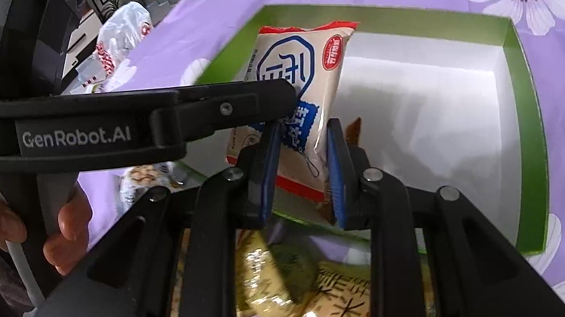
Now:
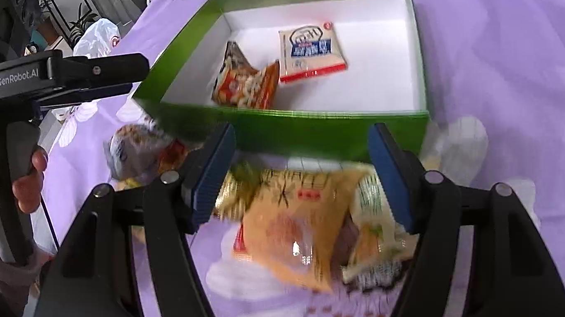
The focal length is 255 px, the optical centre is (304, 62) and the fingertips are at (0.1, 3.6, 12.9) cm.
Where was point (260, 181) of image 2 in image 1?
[316, 285]
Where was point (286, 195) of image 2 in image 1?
[351, 310]
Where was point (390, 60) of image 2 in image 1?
[474, 122]
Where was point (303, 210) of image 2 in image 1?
out of view
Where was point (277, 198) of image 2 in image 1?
[339, 312]
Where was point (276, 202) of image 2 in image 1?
[337, 316]
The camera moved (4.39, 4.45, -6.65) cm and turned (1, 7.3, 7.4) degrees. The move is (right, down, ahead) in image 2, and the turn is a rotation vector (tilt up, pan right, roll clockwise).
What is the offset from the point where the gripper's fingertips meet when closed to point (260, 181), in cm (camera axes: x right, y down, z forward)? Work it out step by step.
Same point in image 1: (316, 285)
Lens distortion: too large to triangulate
Estimated depth ≈ 17.0 cm
Right of the camera ≈ -3.3 cm
Down from the camera ≈ 8.7 cm
Offset = (right, down, depth) - fingertips = (-3.3, 8.7, 17.0) - (0.1, 3.6, 12.9) = (-3.4, 5.1, 4.1) cm
Between the fingers? no
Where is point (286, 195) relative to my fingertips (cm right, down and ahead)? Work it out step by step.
Same point in image 1: (351, 310)
Lens distortion: too large to triangulate
Estimated depth ≈ 15.3 cm
Right of the camera ≈ -1.2 cm
Down from the camera ≈ 8.9 cm
Offset = (right, down, depth) - fingertips = (-1.2, 8.9, 15.3) - (0.1, 3.6, 12.9) = (-1.3, 5.3, 2.4) cm
Between the fingers? no
